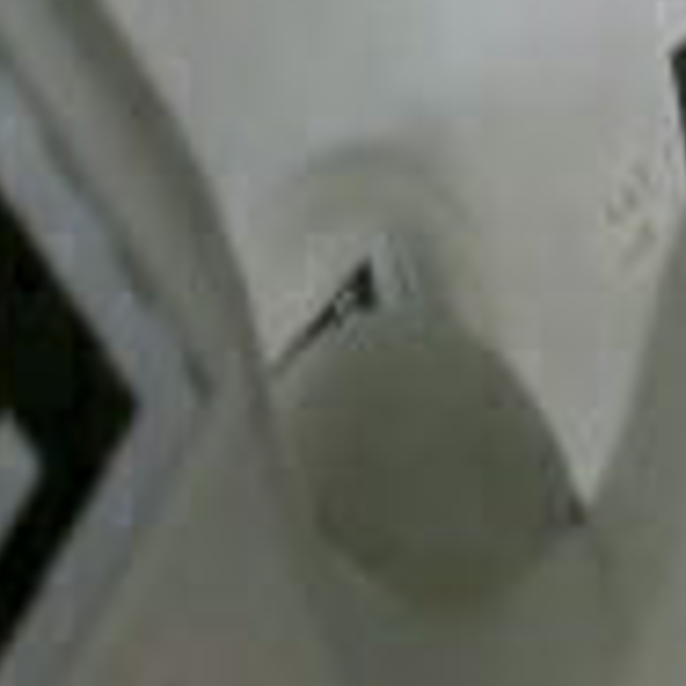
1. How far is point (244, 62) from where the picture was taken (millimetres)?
Roughly 166 millimetres
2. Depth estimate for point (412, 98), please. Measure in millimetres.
Roughly 168 millimetres
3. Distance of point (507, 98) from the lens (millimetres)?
Roughly 168 millimetres
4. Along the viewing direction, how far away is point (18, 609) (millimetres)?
Roughly 61 millimetres
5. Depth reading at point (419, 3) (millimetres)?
Roughly 166 millimetres
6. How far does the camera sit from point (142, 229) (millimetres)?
Roughly 58 millimetres
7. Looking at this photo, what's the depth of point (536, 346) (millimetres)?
Roughly 174 millimetres
